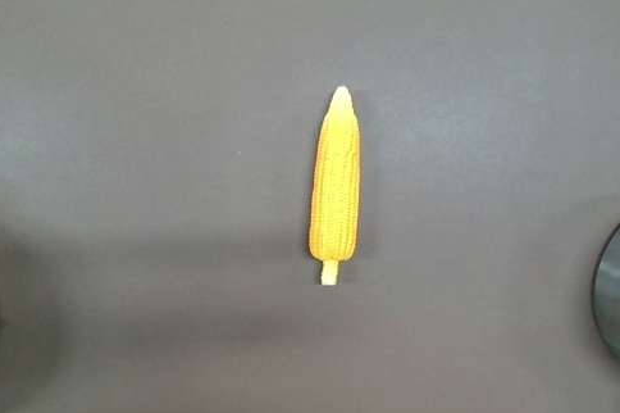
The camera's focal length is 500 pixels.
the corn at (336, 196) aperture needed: 46 millimetres
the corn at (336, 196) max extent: 208 millimetres
